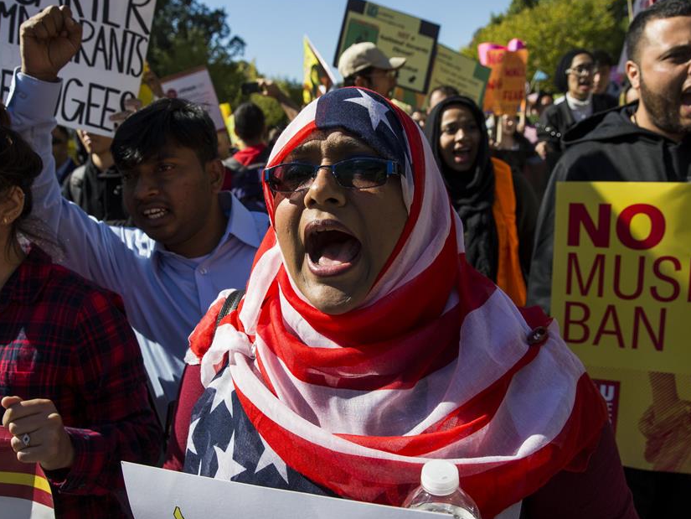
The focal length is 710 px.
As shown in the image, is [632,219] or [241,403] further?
[632,219]

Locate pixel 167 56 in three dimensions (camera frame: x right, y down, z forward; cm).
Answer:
(-918, -1043, 3610)

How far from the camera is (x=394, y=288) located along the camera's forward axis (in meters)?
1.52

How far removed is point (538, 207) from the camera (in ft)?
15.3

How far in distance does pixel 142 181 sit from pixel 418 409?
1.63m

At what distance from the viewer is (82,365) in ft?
6.38

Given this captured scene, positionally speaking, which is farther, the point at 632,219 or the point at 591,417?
the point at 632,219

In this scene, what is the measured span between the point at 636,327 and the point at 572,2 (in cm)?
4343

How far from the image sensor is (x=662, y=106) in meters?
2.71

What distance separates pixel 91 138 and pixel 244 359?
12.8 feet

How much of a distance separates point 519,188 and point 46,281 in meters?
3.11

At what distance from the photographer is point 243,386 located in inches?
62.0

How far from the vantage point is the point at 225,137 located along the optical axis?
23.2 feet

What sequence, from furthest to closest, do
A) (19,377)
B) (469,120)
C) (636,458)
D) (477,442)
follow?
(469,120), (636,458), (19,377), (477,442)

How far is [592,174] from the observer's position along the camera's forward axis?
2827 mm

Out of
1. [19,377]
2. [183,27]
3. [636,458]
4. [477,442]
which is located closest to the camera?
[477,442]

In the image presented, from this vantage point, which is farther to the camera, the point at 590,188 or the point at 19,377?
the point at 590,188

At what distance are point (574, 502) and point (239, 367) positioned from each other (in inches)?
30.1

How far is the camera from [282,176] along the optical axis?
5.17 feet

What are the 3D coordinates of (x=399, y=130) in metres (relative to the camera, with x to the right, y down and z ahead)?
(0.12, -0.29, 1.59)

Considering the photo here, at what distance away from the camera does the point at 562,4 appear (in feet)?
132

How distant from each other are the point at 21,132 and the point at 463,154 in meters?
2.68

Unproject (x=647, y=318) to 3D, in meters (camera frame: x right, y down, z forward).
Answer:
(1.03, 0.20, 2.47)
